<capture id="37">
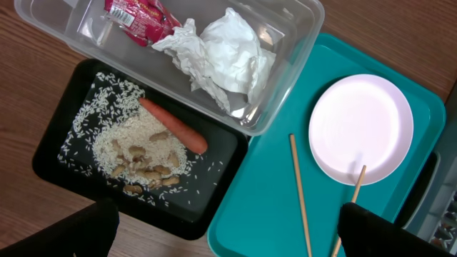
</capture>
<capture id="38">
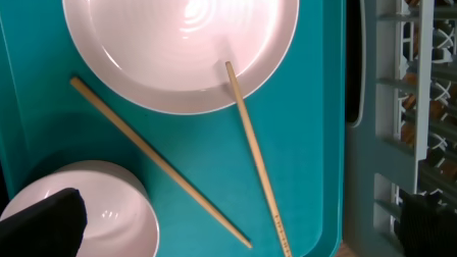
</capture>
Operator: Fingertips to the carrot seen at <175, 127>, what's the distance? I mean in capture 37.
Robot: Something like 275 millimeters.
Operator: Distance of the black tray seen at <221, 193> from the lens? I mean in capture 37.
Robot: Approximately 380 millimeters.
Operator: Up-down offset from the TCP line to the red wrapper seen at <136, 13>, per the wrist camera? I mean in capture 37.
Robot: 76 millimeters up relative to the gripper axis.
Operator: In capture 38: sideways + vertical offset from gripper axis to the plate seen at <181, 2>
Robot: Move 52 millimeters left and 15 millimeters up to align with the plate seen at <181, 2>.
